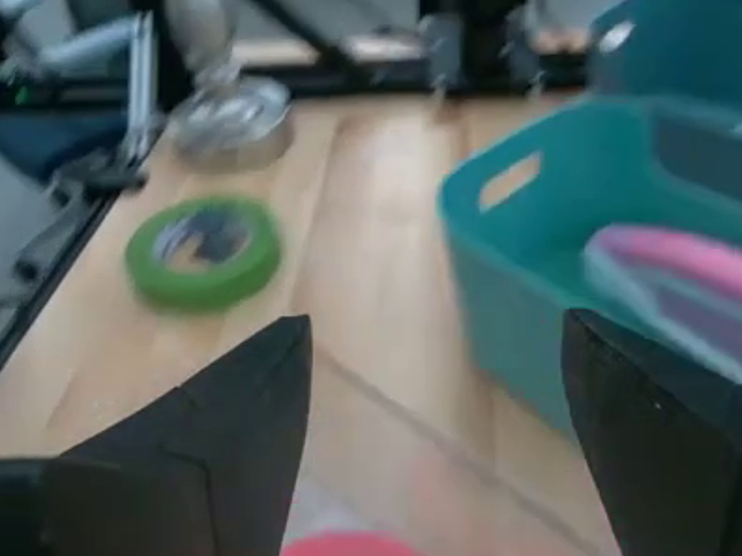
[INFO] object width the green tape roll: 4.4 inches
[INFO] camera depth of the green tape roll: 17.6 inches
